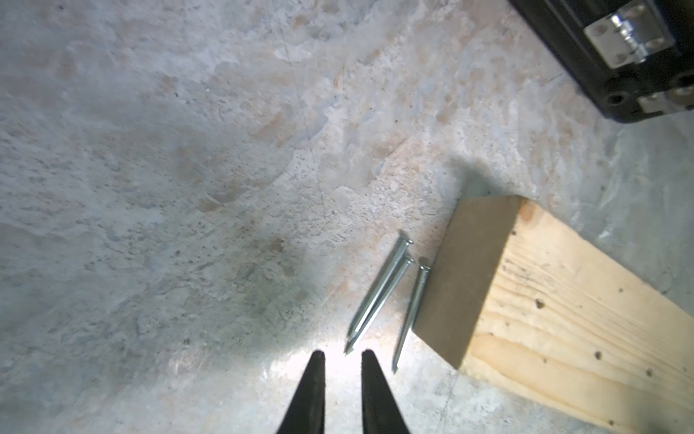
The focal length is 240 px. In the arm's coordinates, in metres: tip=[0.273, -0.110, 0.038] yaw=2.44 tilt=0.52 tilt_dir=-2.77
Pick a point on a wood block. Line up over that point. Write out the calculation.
Wood block: at (538, 317)
Where the gripper would land: (326, 325)
Offset right in the image ≈ 0.094 m
Offset up in the image ≈ 0.008 m
Image right, in the arm's axes = (cos(yaw), sin(yaw)) = (cos(2.44), sin(2.44)) = (-0.764, 0.645)
Image up, in the arm's axes = (-sin(yaw), cos(yaw)) = (-0.645, -0.764)
Move = offset right × image right + offset up × image up = 0.094 × (-0.764, 0.645) + 0.008 × (-0.645, -0.764) = (-0.077, 0.055) m
Target = tip + move = (0.273, -0.110) + (-0.077, 0.055) = (0.196, -0.055) m
Length of the move = √((-0.077)² + 0.055²) = 0.095 m
Lined up before moving (within 0.02 m)? 0.095 ≥ 0.02, so no
